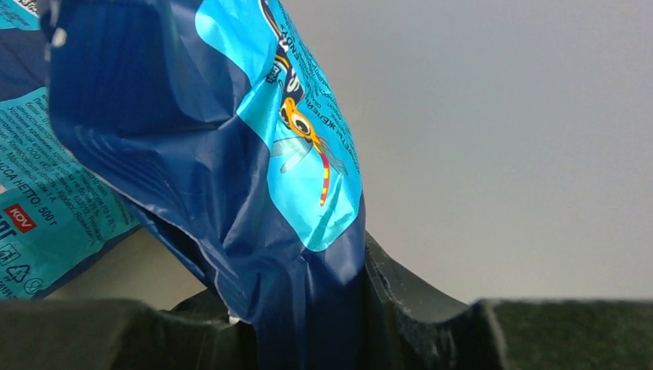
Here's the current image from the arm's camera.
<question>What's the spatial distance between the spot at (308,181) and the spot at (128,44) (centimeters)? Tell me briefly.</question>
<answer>approx 4.5cm</answer>
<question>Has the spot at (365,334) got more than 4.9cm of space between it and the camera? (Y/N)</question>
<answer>Y</answer>
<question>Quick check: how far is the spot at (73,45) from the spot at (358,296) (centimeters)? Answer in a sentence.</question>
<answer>I get 8.0cm.</answer>
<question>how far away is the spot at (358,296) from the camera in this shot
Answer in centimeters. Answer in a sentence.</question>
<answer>It's about 9.0cm away.</answer>
